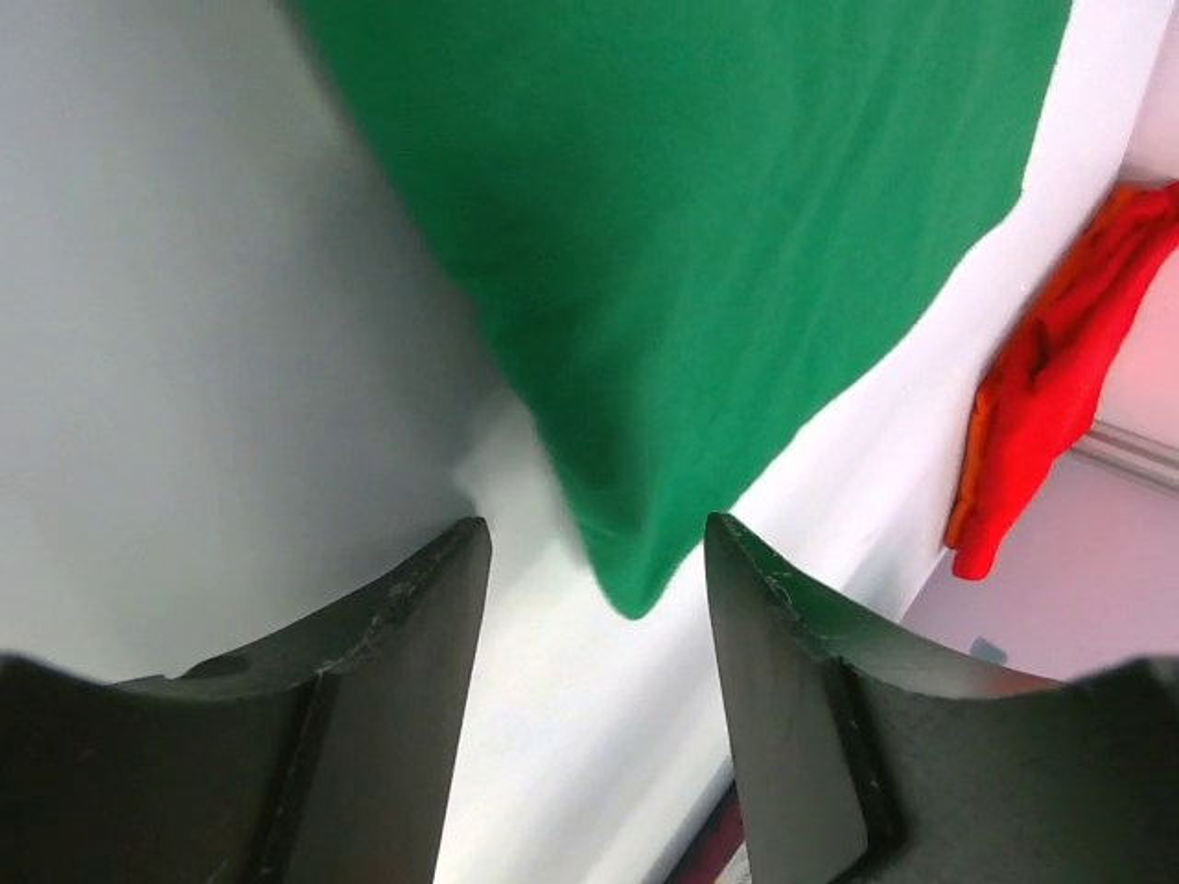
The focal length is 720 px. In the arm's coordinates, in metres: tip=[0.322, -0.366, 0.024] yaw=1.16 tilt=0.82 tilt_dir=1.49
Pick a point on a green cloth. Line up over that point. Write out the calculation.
Green cloth: pixel (697, 203)
Spot straight below the gripper: (570, 521)
Error right in the image ≈ 0.024 m
Error up in the image ≈ 0.064 m
Image right, in the arm's axes = (cos(yaw), sin(yaw)) = (cos(1.16), sin(1.16)) = (0.399, 0.917)
Image up, in the arm's axes = (-sin(yaw), cos(yaw)) = (-0.917, 0.399)
Move = error right * image right + error up * image up = 0.024 * (0.399, 0.917) + 0.064 * (-0.917, 0.399) = (-0.049, 0.048) m
Goal = tip + move = (0.322, -0.366) + (-0.049, 0.048) = (0.273, -0.318) m
Length of the move = sqrt((-0.049)^2 + 0.048^2) = 0.069 m
Lined up before moving (within 0.02 m)? 0.069 >= 0.02, so no
